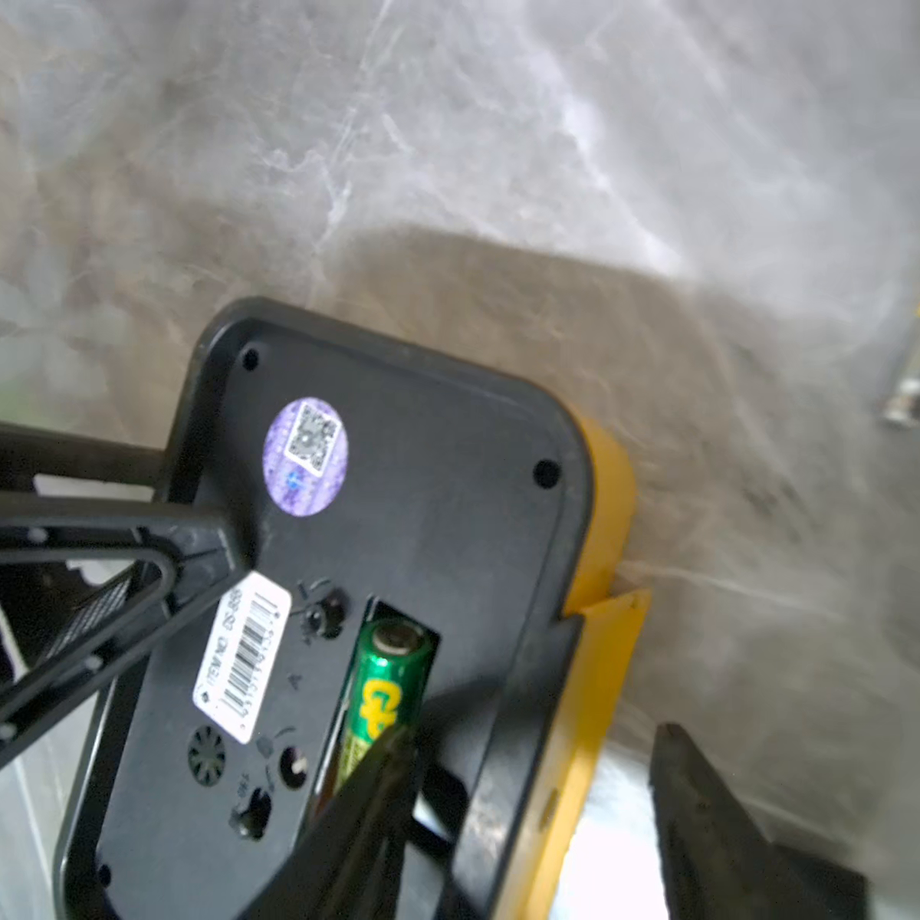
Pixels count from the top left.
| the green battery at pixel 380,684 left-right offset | 27 mm to the left |
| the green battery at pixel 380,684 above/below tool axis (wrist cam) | 12 mm up |
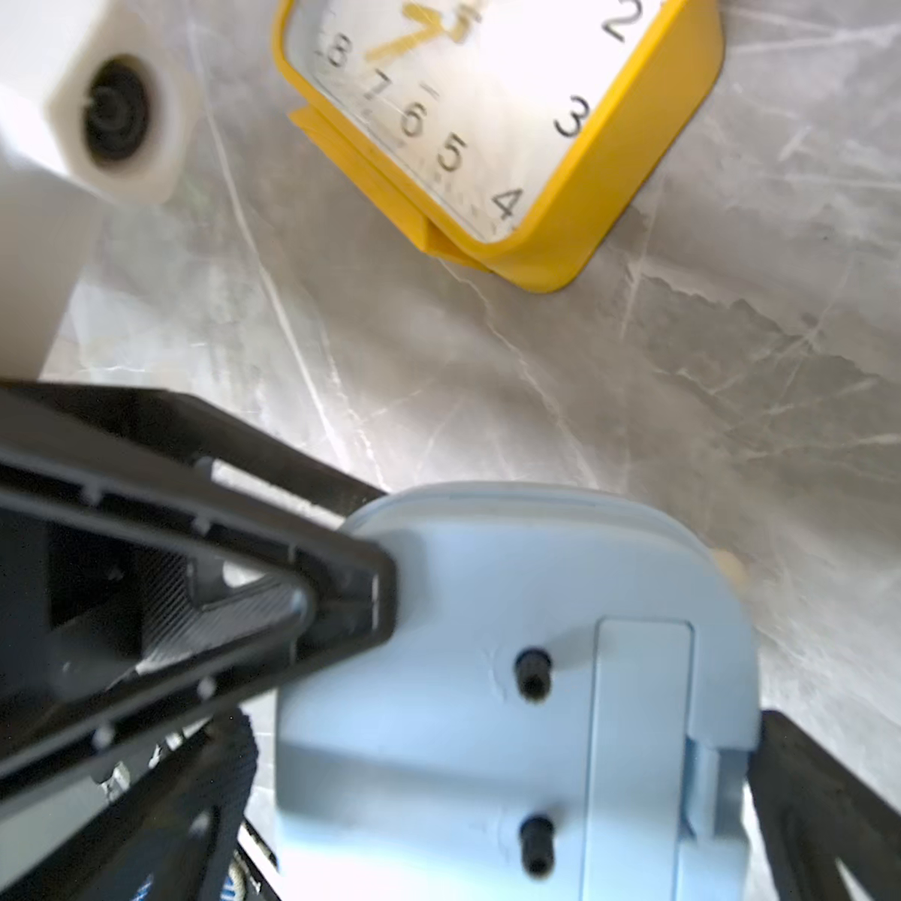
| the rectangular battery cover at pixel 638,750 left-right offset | 24 mm to the right |
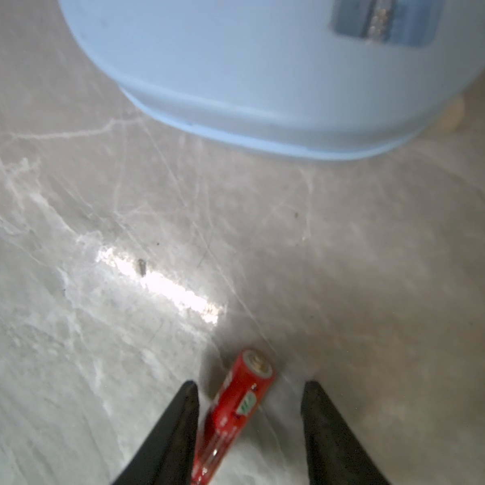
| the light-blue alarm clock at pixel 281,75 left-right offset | 6 mm to the right |
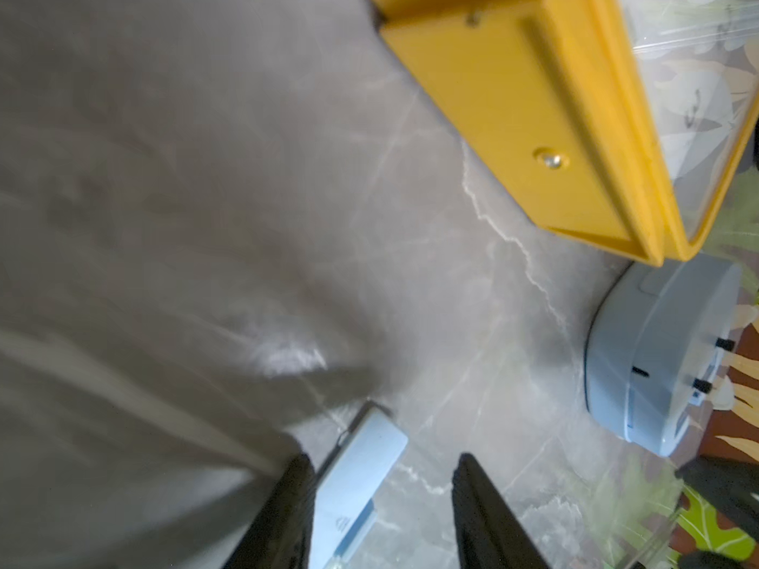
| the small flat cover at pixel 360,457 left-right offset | 6 mm to the left |
